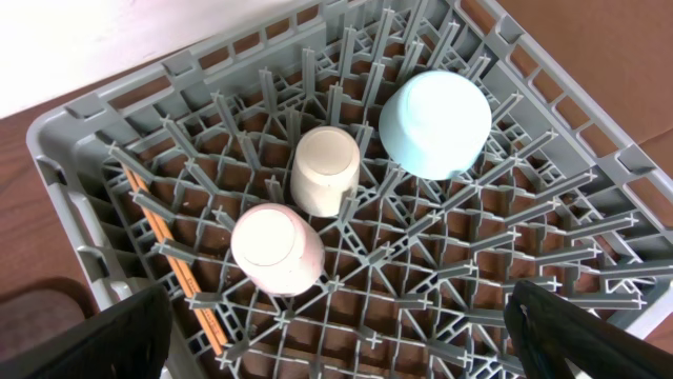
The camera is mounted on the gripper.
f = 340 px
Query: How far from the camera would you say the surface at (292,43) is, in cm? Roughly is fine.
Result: The depth is 40 centimeters.
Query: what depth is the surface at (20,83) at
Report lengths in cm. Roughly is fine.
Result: Estimated at 38 centimeters.
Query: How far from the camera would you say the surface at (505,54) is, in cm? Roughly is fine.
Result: I'd estimate 39 centimeters.
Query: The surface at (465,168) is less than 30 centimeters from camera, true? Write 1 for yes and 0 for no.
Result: 0
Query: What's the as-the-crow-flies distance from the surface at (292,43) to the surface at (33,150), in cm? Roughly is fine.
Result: 28 centimeters
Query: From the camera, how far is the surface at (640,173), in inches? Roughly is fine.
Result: It's roughly 13 inches from the lens.
